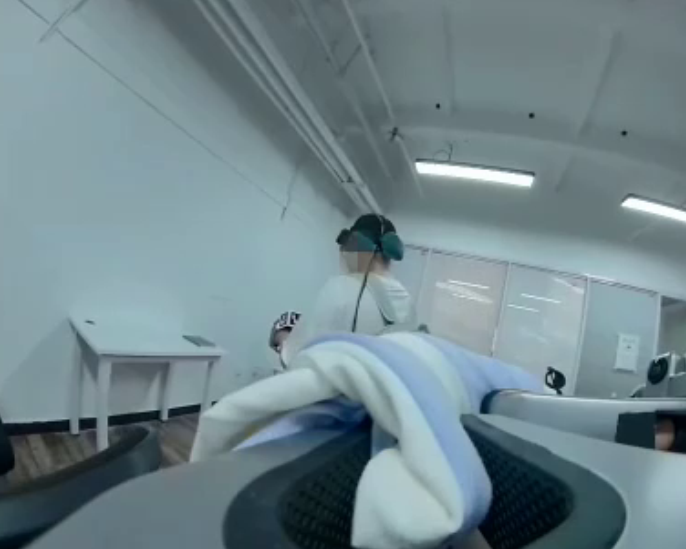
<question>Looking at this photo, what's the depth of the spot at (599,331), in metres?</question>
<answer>2.260 m</answer>
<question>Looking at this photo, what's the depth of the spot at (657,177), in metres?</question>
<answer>1.730 m</answer>
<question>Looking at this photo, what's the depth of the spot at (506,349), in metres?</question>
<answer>2.711 m</answer>
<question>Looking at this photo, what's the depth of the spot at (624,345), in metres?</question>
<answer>2.067 m</answer>
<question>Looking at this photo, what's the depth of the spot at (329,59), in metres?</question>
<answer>1.980 m</answer>
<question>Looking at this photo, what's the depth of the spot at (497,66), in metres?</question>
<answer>1.864 m</answer>
